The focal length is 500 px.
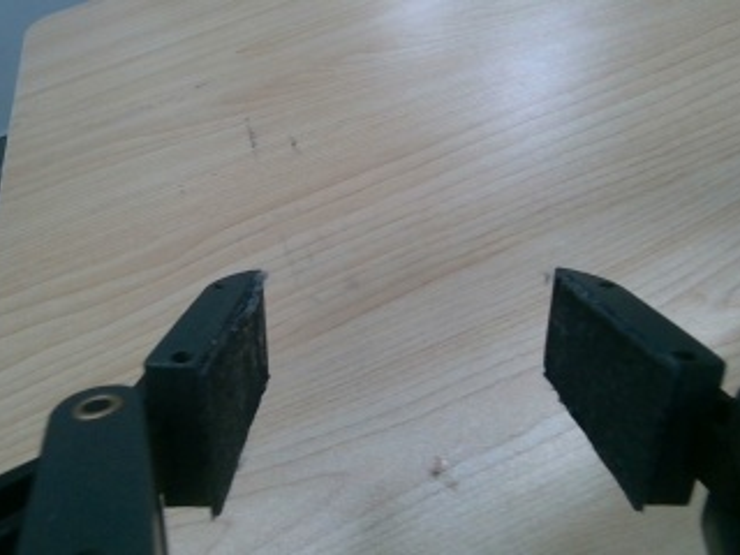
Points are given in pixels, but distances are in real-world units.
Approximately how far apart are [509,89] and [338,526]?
0.741ft

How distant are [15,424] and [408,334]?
15.9cm

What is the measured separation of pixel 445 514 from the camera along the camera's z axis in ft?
0.497

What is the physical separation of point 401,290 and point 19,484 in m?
0.153

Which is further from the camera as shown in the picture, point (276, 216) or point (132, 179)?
point (132, 179)

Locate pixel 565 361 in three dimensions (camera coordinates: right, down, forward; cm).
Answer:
(3.9, 1.7, 10.0)

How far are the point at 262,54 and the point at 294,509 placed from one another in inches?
11.23

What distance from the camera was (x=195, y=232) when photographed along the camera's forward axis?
0.241 metres

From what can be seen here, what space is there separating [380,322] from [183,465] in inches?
4.98

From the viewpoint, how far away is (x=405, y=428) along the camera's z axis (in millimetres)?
169

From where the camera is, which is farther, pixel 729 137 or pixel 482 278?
pixel 729 137

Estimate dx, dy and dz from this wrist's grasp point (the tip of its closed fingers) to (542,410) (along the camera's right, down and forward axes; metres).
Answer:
(0.050, 0.036, 0.052)

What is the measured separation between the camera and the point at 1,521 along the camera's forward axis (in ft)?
0.200

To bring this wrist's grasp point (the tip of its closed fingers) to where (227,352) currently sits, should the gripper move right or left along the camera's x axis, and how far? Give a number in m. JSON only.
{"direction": "left", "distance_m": 0.029}

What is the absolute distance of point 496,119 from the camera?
0.255 metres

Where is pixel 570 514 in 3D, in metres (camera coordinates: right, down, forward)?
(0.058, 0.069, 0.147)

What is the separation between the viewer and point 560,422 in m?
0.162

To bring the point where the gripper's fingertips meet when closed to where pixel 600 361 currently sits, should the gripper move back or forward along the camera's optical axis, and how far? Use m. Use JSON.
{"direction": "back", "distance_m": 0.027}

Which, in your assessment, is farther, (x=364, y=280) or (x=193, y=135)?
(x=193, y=135)

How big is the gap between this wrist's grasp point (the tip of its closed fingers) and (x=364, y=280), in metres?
0.095

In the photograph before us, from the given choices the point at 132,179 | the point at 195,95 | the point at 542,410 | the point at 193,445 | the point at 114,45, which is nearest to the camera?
the point at 193,445

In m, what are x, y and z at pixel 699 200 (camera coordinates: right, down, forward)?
(0.133, -0.031, 0.206)

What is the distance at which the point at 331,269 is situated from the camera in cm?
21.4

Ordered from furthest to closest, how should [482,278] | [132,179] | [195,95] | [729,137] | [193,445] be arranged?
[195,95] > [132,179] > [729,137] > [482,278] > [193,445]

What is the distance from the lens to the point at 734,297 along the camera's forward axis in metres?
0.178

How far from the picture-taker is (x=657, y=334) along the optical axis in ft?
0.254

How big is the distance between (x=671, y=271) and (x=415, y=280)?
0.095 metres
